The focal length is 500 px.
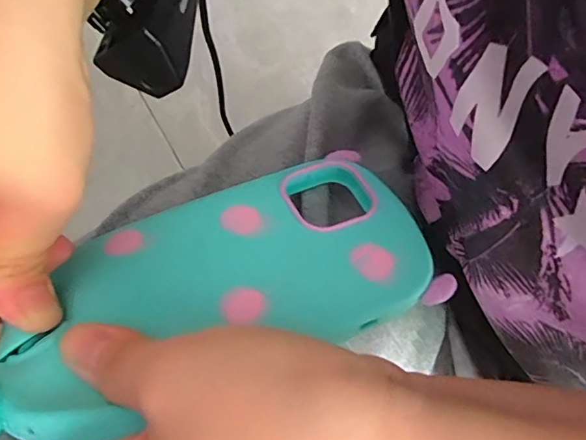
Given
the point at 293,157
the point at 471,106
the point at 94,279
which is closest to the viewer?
the point at 471,106

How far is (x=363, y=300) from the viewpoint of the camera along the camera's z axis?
0.179 meters

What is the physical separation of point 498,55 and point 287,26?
81.1 cm

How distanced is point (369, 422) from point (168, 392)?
46 mm

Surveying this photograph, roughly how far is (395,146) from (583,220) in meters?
0.124

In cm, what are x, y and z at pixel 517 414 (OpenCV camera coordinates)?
(5.4, 4.7, 11.9)

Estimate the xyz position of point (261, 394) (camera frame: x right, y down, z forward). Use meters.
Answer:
(-0.007, 0.038, 0.109)

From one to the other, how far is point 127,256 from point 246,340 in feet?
0.275

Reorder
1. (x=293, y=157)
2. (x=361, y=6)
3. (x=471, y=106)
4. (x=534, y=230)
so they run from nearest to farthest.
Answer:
(x=471, y=106) → (x=534, y=230) → (x=293, y=157) → (x=361, y=6)

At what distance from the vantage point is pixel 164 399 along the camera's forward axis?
0.114 m

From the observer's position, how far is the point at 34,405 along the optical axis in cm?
14.2

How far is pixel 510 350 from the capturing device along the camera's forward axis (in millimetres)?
216

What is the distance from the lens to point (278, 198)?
0.682 feet

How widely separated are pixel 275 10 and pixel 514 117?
0.836m

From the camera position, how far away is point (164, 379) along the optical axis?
116mm

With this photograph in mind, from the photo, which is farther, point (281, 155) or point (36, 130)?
point (281, 155)

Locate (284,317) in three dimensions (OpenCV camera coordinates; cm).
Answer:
(-0.3, 3.3, 17.2)

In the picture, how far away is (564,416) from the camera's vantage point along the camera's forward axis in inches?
4.79

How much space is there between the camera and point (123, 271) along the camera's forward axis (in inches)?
7.27

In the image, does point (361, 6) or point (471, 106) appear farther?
point (361, 6)

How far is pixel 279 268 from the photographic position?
7.29 inches

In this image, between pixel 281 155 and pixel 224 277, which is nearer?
pixel 224 277

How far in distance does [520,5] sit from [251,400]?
11.0 centimetres
